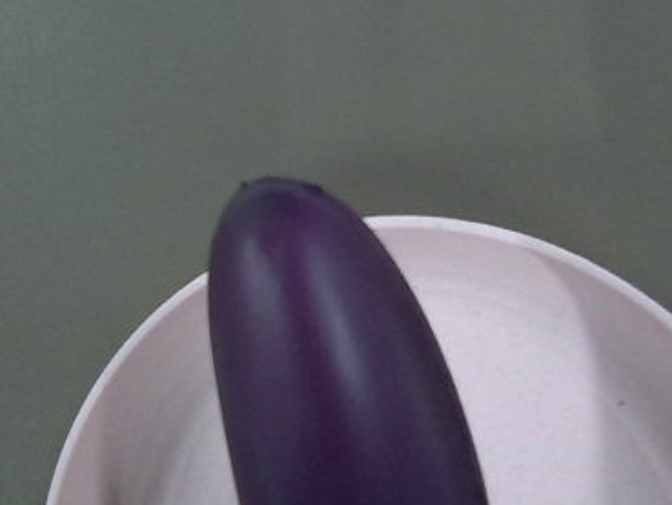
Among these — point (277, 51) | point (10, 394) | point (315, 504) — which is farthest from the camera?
point (10, 394)

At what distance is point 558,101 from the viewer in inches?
9.68

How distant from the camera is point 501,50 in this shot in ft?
0.815

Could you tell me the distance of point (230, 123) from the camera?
26.4 centimetres

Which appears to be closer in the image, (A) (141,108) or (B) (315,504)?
(B) (315,504)

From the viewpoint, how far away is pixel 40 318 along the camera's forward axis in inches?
10.93

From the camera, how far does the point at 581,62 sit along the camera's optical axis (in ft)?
0.803

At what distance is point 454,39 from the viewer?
0.822 ft

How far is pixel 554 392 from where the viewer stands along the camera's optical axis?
245 millimetres

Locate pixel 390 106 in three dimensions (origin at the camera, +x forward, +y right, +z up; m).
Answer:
(0.254, 0.017, 0.044)

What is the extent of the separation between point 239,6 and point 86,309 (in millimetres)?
109

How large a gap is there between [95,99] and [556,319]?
15.9cm

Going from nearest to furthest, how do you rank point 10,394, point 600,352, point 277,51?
point 600,352 < point 277,51 < point 10,394

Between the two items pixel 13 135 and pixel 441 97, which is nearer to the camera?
pixel 441 97

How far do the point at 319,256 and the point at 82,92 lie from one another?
6.47 inches

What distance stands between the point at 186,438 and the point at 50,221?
0.083 metres

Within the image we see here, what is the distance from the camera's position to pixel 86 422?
252 millimetres

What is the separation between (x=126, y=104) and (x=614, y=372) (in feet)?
0.553

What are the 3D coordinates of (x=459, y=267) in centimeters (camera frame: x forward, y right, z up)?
(24.1, 3.5, -0.4)

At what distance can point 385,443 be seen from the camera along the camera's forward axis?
0.130 metres

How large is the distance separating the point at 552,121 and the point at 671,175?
3.6cm

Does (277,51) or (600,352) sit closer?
(600,352)

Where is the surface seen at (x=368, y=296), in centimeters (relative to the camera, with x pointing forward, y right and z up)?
(13.8, 0.5, -0.7)
